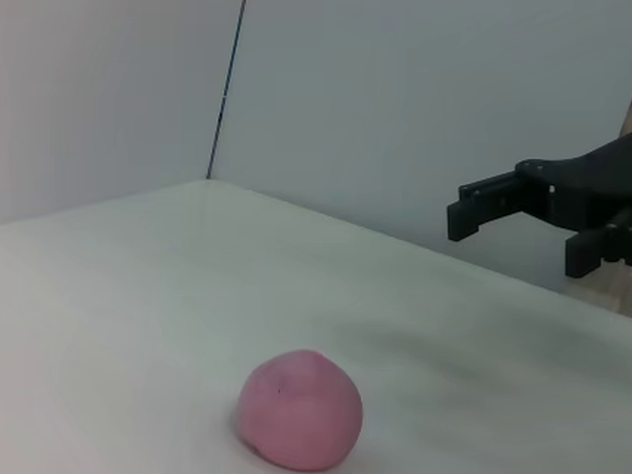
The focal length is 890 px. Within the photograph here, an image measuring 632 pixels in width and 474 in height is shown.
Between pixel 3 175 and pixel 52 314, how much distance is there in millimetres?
165

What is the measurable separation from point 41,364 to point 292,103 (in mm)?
494

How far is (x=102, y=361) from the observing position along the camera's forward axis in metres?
0.497

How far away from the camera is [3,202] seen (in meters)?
0.667

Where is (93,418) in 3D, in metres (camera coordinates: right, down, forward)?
(-0.109, 0.089, 0.437)

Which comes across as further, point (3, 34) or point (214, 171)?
point (214, 171)

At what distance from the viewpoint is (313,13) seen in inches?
34.97

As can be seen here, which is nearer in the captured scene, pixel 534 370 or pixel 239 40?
pixel 534 370

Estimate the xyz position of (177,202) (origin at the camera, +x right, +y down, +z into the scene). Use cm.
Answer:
(-12.8, -3.2, 83.0)

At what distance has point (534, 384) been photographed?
606 mm

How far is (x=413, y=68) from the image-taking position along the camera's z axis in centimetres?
86.8

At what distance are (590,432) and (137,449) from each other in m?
0.286

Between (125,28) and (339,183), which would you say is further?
(339,183)

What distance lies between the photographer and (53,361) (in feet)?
1.589

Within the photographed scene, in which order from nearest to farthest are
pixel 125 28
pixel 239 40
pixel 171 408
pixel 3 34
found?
pixel 171 408 → pixel 3 34 → pixel 125 28 → pixel 239 40

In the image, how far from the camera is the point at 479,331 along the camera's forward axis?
682 mm

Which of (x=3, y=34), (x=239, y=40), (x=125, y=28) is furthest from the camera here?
(x=239, y=40)

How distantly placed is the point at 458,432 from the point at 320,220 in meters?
0.403

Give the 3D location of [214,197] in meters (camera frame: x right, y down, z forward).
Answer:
(-0.099, -0.038, 0.875)

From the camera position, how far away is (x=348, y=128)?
35.44 inches

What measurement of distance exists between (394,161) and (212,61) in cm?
20.3

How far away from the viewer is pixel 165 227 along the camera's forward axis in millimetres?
754

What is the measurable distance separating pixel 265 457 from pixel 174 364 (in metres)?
0.101
